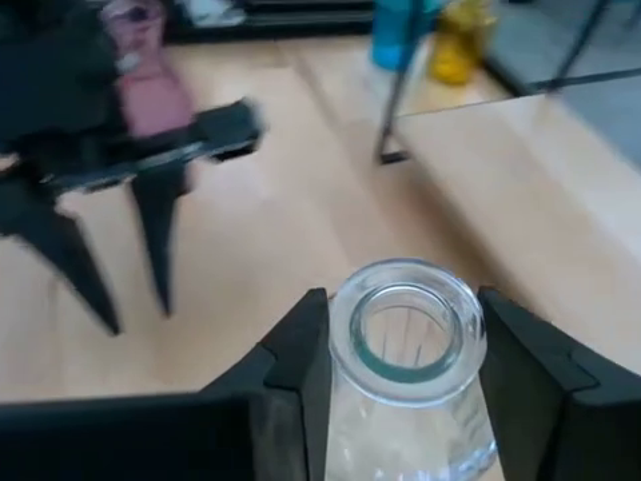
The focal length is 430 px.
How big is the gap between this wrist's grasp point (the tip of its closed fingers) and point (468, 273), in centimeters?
24.1

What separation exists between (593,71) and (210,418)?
9.548 ft

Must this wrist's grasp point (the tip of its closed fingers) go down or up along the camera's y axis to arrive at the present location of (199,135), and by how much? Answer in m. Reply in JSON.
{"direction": "up", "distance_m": 0.073}

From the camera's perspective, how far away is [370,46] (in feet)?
1.695

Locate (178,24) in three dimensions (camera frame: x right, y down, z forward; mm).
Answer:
(-153, -233, 483)

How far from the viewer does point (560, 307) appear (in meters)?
0.262

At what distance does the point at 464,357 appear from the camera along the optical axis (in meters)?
0.095

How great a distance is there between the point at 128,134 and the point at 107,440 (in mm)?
212

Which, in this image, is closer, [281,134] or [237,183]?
[237,183]

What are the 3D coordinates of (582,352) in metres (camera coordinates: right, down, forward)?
(0.045, 0.019, 0.070)

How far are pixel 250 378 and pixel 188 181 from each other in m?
0.188

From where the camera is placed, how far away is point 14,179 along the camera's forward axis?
21.2 cm

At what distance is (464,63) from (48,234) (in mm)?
459

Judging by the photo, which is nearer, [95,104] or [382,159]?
[95,104]

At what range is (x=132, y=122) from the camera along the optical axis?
0.225 metres

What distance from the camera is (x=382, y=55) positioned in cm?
50.6

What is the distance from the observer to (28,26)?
0.552 ft

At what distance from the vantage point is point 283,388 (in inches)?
2.43

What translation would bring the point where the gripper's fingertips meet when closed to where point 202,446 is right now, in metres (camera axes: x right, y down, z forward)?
(-0.030, -0.001, -0.070)

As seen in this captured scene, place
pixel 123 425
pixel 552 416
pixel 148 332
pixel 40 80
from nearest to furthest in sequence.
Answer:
pixel 123 425
pixel 552 416
pixel 40 80
pixel 148 332

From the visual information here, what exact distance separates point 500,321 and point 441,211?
29.8 centimetres

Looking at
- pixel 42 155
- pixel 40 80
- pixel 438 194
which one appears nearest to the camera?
pixel 40 80

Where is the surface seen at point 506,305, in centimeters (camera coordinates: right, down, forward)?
(4.1, 1.4, 9.3)

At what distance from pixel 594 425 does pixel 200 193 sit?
33.5cm

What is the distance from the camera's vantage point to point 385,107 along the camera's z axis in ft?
1.512

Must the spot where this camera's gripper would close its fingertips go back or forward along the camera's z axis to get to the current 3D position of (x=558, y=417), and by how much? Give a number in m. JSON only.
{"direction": "back", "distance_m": 0.046}

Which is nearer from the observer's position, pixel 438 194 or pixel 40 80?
pixel 40 80
